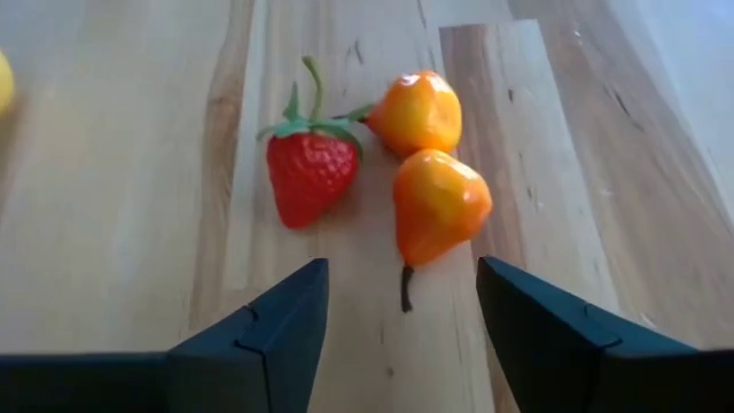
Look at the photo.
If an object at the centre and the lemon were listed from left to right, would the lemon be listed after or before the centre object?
before

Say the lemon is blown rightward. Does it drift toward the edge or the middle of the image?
the middle

